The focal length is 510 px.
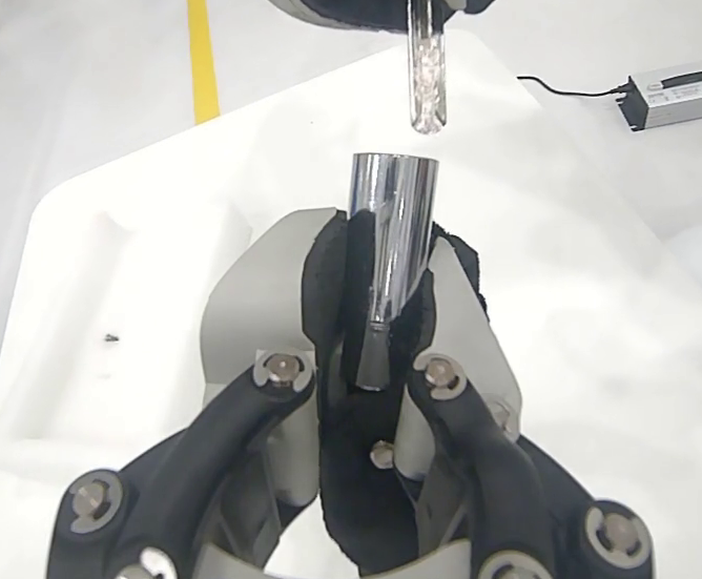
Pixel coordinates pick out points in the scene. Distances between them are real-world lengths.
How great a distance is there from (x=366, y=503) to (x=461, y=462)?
0.042 metres

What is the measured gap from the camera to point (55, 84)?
2.356m

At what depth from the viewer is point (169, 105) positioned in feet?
6.319

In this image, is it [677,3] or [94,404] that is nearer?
[94,404]

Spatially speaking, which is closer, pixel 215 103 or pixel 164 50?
pixel 215 103

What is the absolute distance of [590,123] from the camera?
1.303 m

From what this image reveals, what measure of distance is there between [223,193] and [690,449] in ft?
1.501

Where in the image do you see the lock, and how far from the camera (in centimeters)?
(392, 225), 10.1 centimeters

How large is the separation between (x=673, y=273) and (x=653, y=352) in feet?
0.219

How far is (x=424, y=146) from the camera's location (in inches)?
19.65

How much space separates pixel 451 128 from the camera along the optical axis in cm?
50.4

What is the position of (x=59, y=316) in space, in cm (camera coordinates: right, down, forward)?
(-26.5, 2.5, 44.6)

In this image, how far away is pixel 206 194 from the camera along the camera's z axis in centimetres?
54.3

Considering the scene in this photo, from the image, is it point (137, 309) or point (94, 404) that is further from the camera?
point (137, 309)

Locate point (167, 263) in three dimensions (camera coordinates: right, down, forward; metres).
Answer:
(-0.178, -0.025, 0.482)

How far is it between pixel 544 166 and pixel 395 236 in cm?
39.4

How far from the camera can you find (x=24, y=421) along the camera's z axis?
39.6 cm

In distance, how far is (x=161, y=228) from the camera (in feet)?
1.690
